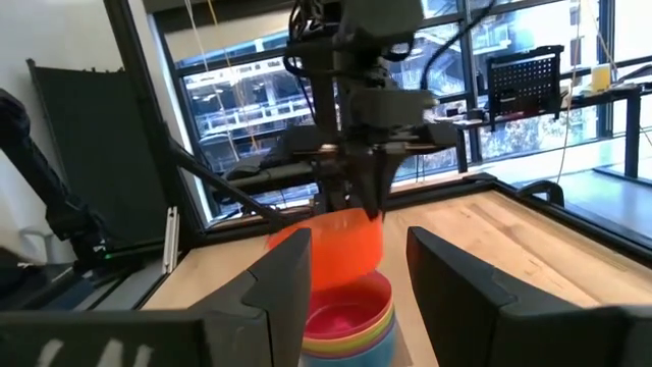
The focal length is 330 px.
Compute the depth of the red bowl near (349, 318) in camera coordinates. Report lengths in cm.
The red bowl near (349, 318) lies at roughly 37.5 cm from the camera.

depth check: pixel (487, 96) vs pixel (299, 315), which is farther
Measured from the camera, the farther of pixel (487, 96) and pixel (299, 315) is pixel (487, 96).

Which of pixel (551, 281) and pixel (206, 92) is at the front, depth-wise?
Between pixel (551, 281) and pixel (206, 92), the one closer to the camera is pixel (551, 281).

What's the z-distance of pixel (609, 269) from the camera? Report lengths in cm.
Along the camera's viewing axis, pixel (609, 269) is 42.8 cm out.

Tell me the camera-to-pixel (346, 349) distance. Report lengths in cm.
Pixel (346, 349) lies at roughly 30.3 cm from the camera.

